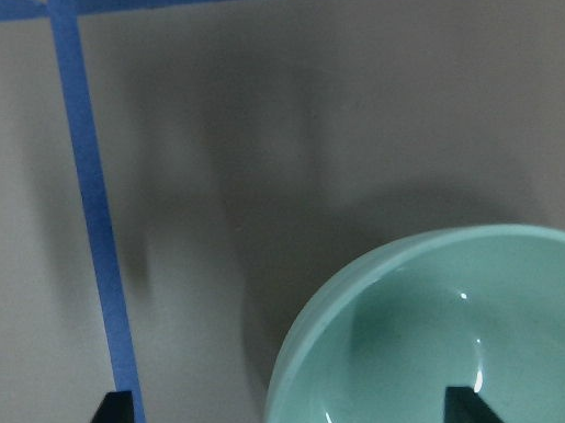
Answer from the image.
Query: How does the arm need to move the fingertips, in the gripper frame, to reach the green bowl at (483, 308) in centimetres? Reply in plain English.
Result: Roughly 8.7 centimetres to the right, 1.3 centimetres up and 5.7 centimetres forward.
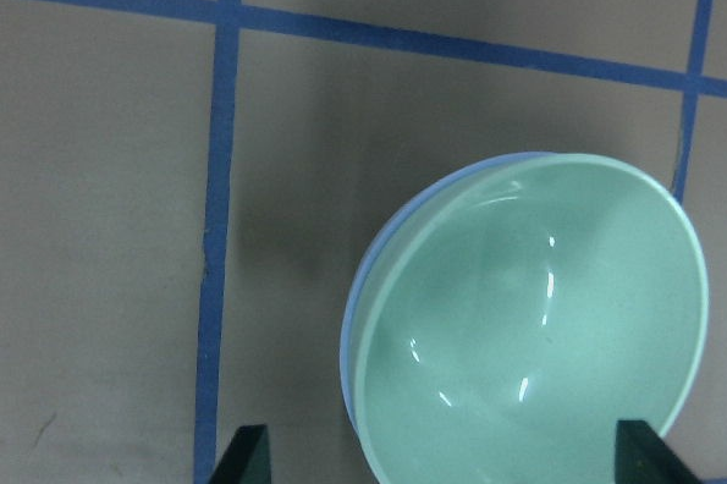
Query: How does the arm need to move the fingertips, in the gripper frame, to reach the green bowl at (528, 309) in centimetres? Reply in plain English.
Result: Roughly 5.3 centimetres to the right, 0.5 centimetres up and 12.3 centimetres forward.
